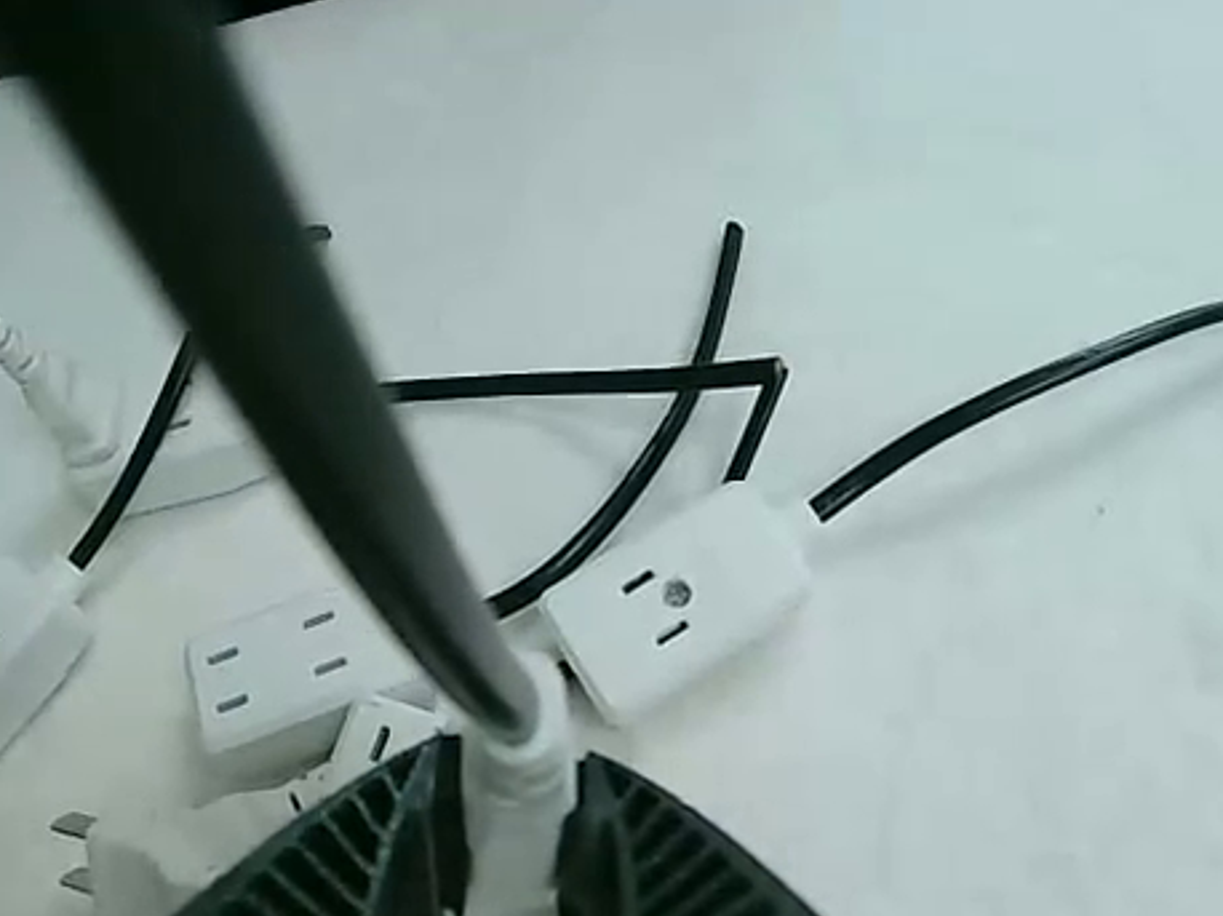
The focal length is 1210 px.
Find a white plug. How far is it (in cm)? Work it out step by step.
Pixel: (676, 602)
Opposite edges: (647, 536), (729, 658)
Apparent size = √((729 - 647)² + (658 - 536)²) = 147 px
Real size ≈ 2.9 cm
Depth = focal length × real size / apparent size = 1210 × 2.9 / 147 = 23.9 cm
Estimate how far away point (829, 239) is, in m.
0.29
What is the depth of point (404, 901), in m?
0.12
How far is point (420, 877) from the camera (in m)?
0.12
